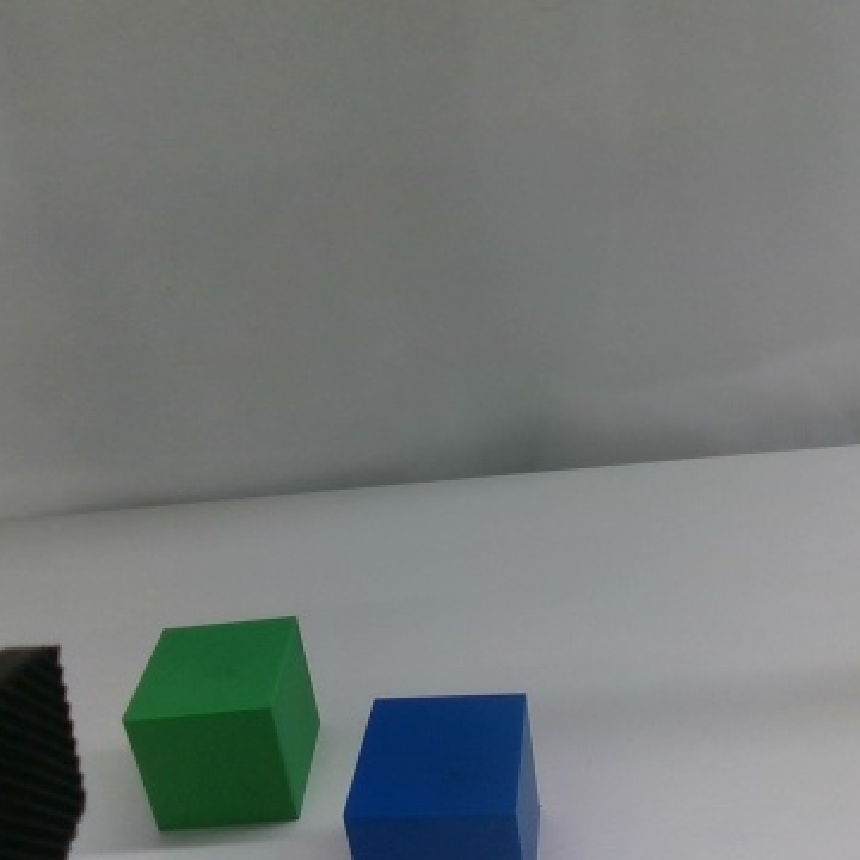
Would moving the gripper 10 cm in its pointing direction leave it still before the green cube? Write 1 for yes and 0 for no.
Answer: 1
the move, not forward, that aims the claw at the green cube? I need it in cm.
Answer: 9.4 to the left and 14.2 down
